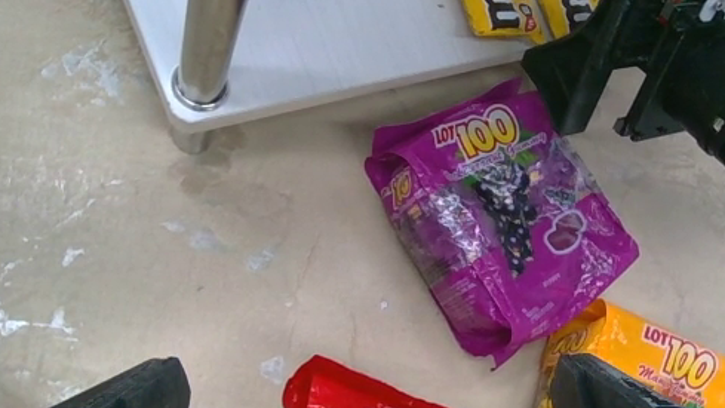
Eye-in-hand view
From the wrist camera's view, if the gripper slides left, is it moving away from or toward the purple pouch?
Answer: away from
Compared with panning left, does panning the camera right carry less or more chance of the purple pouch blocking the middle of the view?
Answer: more
